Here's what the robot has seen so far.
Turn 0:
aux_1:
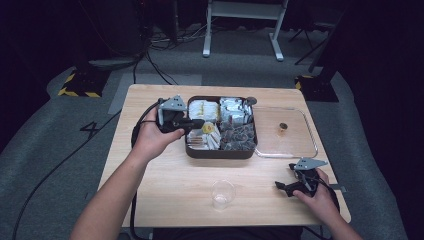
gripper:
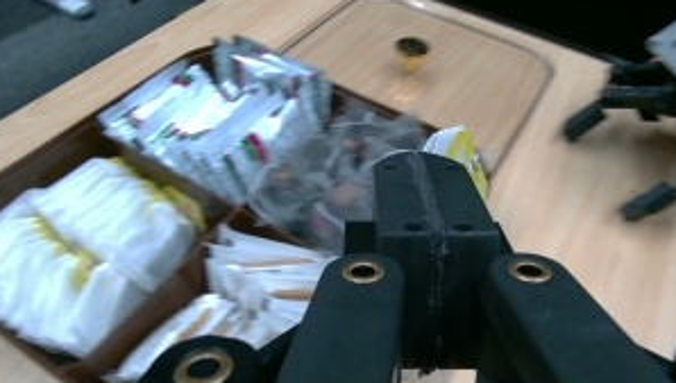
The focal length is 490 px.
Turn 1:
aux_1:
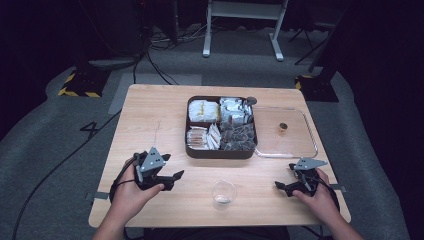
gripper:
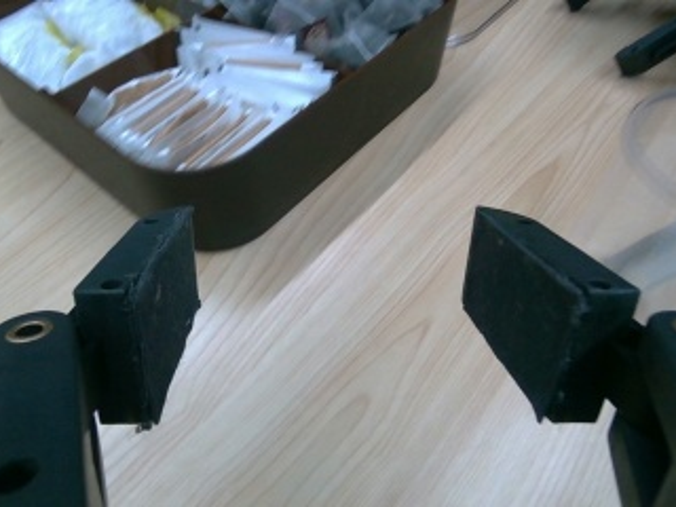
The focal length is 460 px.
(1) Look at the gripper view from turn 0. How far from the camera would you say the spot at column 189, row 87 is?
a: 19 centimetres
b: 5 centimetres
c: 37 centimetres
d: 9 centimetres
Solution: c
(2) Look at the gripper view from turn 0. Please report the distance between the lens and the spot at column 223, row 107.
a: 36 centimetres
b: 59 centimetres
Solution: a
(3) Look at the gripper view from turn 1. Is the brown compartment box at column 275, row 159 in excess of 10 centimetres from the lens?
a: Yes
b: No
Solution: a
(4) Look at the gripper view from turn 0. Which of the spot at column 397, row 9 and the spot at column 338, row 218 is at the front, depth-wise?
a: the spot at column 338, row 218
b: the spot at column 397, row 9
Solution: a
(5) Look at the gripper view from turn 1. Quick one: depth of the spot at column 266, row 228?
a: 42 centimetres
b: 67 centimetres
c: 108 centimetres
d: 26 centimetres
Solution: d
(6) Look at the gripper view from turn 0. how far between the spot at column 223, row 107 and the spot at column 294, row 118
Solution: 5 centimetres
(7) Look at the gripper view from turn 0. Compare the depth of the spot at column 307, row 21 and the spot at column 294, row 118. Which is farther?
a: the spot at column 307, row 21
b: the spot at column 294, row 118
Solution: a
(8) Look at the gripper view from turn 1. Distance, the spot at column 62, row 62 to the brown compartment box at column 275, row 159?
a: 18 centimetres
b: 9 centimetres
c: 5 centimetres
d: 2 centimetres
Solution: a
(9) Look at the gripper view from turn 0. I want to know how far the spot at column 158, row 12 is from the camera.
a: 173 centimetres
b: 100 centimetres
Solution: a
